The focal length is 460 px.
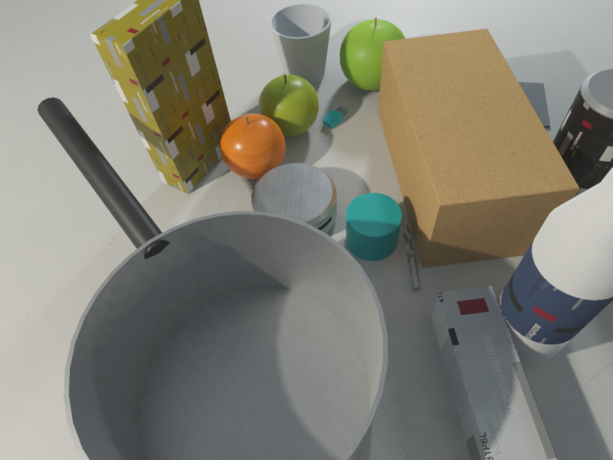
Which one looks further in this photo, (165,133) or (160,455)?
(165,133)

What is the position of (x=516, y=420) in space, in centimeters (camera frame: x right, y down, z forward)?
(14.5, 13.1, 32.0)

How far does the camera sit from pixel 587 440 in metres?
0.346

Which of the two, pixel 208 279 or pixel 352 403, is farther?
pixel 208 279

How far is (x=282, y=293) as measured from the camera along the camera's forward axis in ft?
1.408

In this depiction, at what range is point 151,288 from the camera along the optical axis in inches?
14.30

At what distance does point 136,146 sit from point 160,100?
0.160 m

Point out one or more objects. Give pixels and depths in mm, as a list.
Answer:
- cylinder (372, 226): 418 mm
- pot (220, 336): 409 mm
- box (168, 85): 419 mm

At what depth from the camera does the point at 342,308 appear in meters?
0.387

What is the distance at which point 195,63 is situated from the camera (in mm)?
439

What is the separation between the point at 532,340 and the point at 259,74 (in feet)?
1.516

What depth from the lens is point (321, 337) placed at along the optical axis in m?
0.402

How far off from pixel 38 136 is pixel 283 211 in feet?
1.168

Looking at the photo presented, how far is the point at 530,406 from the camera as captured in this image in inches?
12.79

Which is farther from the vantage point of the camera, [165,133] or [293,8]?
[293,8]

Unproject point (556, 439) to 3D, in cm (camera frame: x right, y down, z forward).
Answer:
(18.8, 15.7, 34.8)

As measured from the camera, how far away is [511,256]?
1.433 feet

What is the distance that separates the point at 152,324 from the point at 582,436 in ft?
1.133
